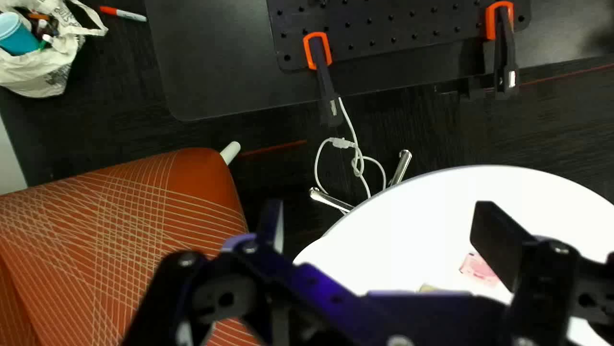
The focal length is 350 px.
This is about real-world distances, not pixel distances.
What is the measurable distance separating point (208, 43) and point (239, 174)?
0.818m

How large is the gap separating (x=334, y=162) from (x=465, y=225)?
0.758m

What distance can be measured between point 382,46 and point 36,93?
3.986 feet

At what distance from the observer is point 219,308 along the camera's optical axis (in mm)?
114

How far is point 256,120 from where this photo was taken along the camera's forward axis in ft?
3.950

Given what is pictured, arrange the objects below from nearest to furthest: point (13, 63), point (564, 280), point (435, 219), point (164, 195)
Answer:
point (564, 280) < point (435, 219) < point (164, 195) < point (13, 63)

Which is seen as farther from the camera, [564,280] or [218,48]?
[218,48]

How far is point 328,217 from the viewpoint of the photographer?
1.266 metres

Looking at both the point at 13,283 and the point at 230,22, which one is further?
the point at 13,283

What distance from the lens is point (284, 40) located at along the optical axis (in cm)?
43.8

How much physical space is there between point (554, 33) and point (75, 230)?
3.064ft

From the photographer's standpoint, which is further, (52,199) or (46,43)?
(46,43)

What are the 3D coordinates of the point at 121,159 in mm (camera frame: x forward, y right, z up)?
(1226, -655, 51)

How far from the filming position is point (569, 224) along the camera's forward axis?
488 millimetres

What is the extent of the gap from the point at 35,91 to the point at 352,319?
1427mm

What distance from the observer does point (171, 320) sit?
8.4cm

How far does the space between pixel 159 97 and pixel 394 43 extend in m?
0.978

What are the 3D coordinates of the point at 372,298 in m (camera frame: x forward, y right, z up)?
(0.094, 0.017, -0.033)

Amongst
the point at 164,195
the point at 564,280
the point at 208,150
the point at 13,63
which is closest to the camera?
the point at 564,280

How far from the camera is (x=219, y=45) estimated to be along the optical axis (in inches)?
17.48

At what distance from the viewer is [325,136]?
1211 mm

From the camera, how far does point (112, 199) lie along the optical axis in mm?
765

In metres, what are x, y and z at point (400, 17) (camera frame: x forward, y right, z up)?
(0.432, 0.111, 0.192)
